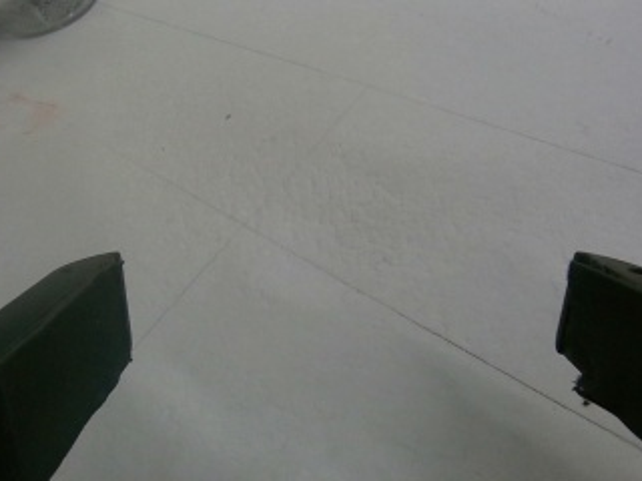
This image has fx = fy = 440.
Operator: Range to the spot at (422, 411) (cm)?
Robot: 13.0
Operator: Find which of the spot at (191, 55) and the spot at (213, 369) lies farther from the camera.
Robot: spot at (191, 55)
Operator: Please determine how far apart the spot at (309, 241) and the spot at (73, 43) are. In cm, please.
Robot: 23.0
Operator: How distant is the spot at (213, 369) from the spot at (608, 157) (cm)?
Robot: 16.5
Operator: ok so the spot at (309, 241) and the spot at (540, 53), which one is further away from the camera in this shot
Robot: spot at (540, 53)
